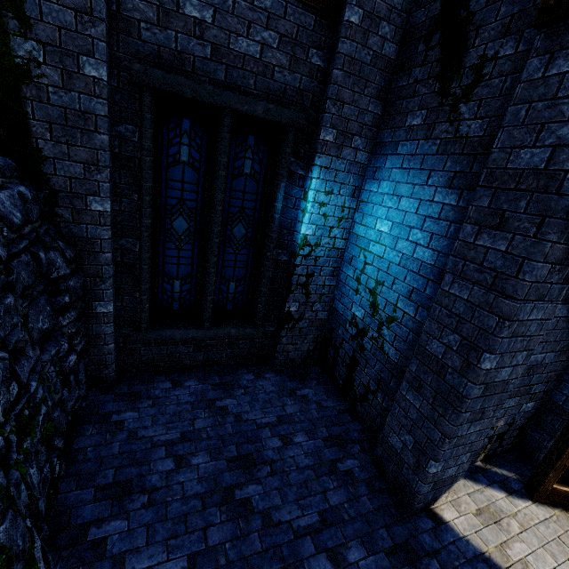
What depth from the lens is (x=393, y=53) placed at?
4281 millimetres

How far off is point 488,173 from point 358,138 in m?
2.30

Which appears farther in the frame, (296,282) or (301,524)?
(296,282)

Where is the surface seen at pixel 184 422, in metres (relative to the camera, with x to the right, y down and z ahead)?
(-1.51, 2.09, 4.29)

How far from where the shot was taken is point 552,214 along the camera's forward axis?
2.39 metres

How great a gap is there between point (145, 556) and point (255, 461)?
1.50m

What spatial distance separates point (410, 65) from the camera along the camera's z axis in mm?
4203

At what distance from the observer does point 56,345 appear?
138 inches

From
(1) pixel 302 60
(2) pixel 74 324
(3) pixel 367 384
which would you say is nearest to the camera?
(2) pixel 74 324

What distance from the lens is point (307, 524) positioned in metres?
3.31

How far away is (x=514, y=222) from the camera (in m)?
2.64

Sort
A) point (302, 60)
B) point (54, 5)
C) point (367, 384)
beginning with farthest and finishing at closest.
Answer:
point (367, 384) > point (302, 60) > point (54, 5)

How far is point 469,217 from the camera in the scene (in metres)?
3.03

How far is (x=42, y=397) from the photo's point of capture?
301 centimetres

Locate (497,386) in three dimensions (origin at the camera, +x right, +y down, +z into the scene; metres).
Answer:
(2.32, 1.11, 3.11)

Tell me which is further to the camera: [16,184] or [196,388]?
[196,388]

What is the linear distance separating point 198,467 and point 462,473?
3.45 metres

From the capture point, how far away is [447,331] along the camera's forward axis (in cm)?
321

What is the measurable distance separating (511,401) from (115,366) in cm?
615

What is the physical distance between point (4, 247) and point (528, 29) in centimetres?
544

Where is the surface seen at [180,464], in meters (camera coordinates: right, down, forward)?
(-1.35, 2.34, 3.70)

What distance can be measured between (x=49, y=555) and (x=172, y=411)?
77.9 inches

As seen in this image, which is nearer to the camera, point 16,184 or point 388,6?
point 16,184
